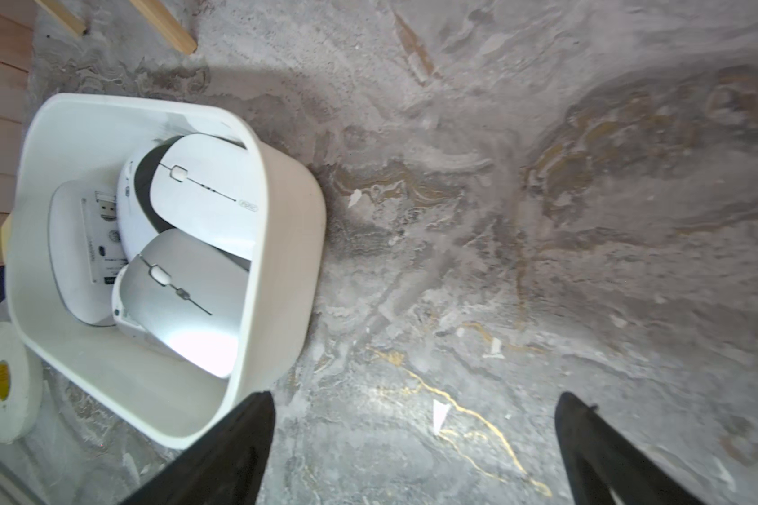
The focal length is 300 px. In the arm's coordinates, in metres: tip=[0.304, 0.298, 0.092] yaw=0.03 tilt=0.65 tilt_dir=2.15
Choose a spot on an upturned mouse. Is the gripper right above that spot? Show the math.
Upturned mouse: pixel (80, 250)
Spot straight below the gripper: (468, 344)
Error right in the picture ≈ -0.264 m
Error up in the picture ≈ 0.049 m
Picture right, in the arm's axes = (cos(yaw), sin(yaw)) = (cos(0.03), sin(0.03)) = (1.000, 0.030)
Picture up, in the arm's axes = (-sin(yaw), cos(yaw)) = (-0.030, 1.000)
Move = error right × picture right + error up × picture up = -0.264 × (1.000, 0.030) + 0.049 × (-0.030, 1.000) = (-0.265, 0.041) m
Goal = tip + move = (0.304, 0.298) + (-0.265, 0.041) = (0.039, 0.339) m
Length of the move = √((-0.265)² + 0.041²) = 0.268 m
Lined up (within 0.02 m)? 0.268 ≥ 0.02, so no
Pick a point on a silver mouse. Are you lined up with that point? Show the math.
Silver mouse: pixel (187, 297)
Spot straight below the gripper: (468, 344)
Error right in the picture ≈ -0.150 m
Error up in the picture ≈ 0.023 m
Picture right, in the arm's axes = (cos(yaw), sin(yaw)) = (cos(0.03), sin(0.03)) = (1.000, 0.030)
Picture up, in the arm's axes = (-sin(yaw), cos(yaw)) = (-0.030, 1.000)
Move = error right × picture right + error up × picture up = -0.150 × (1.000, 0.030) + 0.023 × (-0.030, 1.000) = (-0.151, 0.018) m
Goal = tip + move = (0.304, 0.298) + (-0.151, 0.018) = (0.153, 0.316) m
Length of the move = √((-0.151)² + 0.018²) = 0.152 m
Lined up (within 0.02 m)? 0.152 ≥ 0.02, so no
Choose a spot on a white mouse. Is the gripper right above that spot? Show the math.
White mouse: pixel (206, 194)
Spot straight below the gripper: (468, 344)
Error right in the picture ≈ -0.144 m
Error up in the picture ≈ 0.079 m
Picture right, in the arm's axes = (cos(yaw), sin(yaw)) = (cos(0.03), sin(0.03)) = (1.000, 0.030)
Picture up, in the arm's axes = (-sin(yaw), cos(yaw)) = (-0.030, 1.000)
Move = error right × picture right + error up × picture up = -0.144 × (1.000, 0.030) + 0.079 × (-0.030, 1.000) = (-0.146, 0.075) m
Goal = tip + move = (0.304, 0.298) + (-0.146, 0.075) = (0.158, 0.373) m
Length of the move = √((-0.146)² + 0.075²) = 0.164 m
Lined up (within 0.02 m)? 0.164 ≥ 0.02, so no
